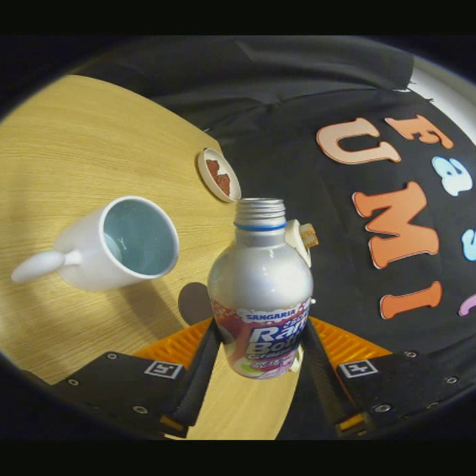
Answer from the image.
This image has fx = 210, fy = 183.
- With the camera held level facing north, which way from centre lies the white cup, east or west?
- west
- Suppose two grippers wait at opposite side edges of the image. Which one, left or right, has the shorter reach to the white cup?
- left
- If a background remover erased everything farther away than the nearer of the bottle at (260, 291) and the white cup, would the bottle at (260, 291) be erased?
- no
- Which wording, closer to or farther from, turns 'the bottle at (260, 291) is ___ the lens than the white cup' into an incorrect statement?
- farther from
